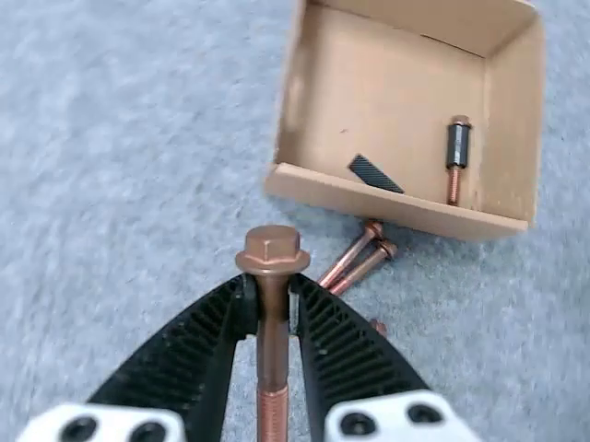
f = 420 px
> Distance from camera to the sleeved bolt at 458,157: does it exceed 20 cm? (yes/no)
Yes.
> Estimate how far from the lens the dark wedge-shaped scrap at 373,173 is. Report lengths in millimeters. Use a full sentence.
In this image, the depth of the dark wedge-shaped scrap at 373,173 is roughly 334 mm.
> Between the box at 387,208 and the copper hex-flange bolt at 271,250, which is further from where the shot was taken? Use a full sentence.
Checking the copper hex-flange bolt at 271,250 against the box at 387,208, the farther from the camera turns out to be the box.
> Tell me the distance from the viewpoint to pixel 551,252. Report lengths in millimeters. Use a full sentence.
From the lens, pixel 551,252 is about 358 mm away.
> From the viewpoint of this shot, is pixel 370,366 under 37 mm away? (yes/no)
No.
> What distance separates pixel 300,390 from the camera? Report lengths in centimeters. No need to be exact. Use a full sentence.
From where the picture was taken, pixel 300,390 is about 28 cm away.
